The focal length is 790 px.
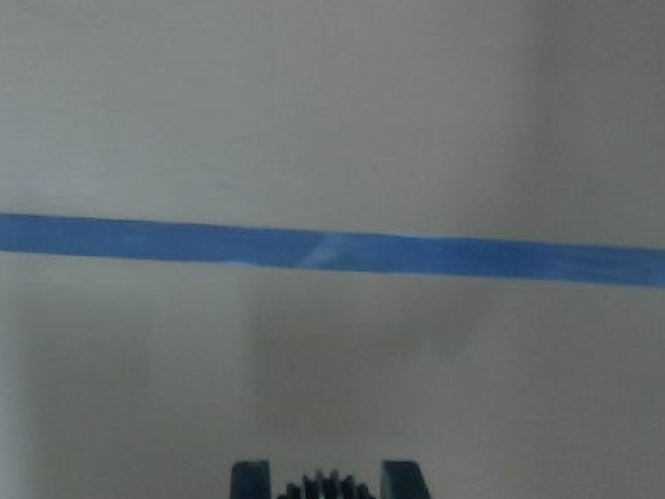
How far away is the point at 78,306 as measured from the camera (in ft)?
0.663

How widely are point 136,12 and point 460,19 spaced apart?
0.263 ft

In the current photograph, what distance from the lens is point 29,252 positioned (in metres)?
0.199

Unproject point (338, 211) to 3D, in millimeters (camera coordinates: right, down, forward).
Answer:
(1, -10, 202)

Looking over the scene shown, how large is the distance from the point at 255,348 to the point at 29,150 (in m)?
0.078

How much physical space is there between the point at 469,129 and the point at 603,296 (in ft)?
0.183

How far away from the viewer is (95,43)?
0.628 ft

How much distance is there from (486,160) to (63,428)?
13.1cm

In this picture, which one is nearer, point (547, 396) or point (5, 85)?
point (5, 85)

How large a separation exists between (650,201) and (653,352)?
4.0 cm

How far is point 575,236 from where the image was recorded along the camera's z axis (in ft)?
0.680

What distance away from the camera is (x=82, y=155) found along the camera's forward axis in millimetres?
196

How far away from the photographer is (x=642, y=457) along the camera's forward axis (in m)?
0.219

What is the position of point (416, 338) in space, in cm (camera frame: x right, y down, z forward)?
(2.2, 2.3, 20.9)

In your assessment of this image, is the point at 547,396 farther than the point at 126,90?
Yes

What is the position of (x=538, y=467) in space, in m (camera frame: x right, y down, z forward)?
(0.055, 0.058, 0.217)

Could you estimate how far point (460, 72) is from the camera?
7.82 inches

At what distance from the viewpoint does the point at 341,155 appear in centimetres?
20.0

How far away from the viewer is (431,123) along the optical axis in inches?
7.88

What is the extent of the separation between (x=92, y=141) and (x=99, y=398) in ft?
0.223
